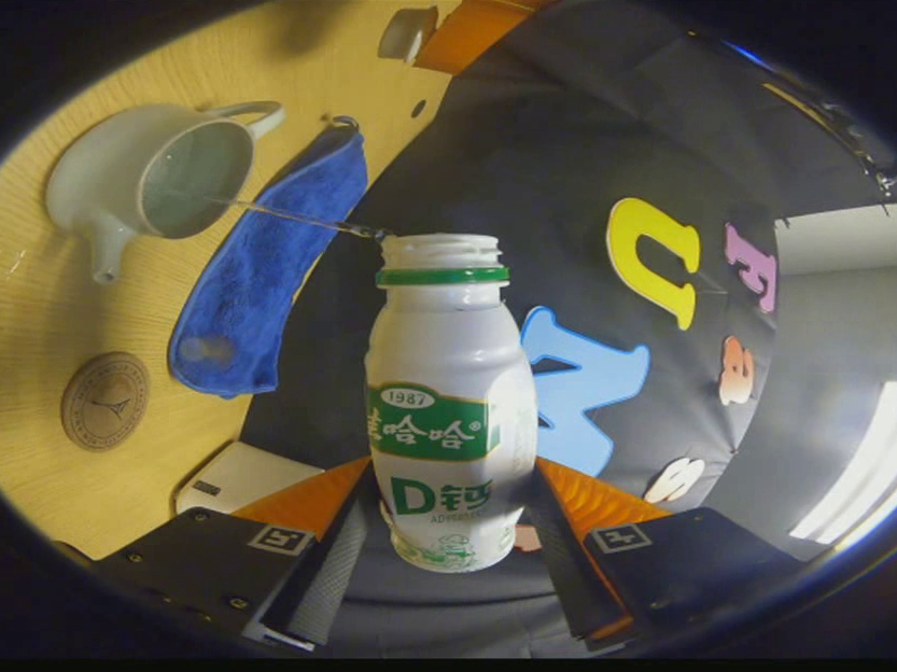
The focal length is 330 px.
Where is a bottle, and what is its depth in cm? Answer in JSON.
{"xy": [449, 374], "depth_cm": 9.1}
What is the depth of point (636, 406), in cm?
54.6
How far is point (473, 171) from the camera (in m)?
0.502
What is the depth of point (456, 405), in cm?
9.2
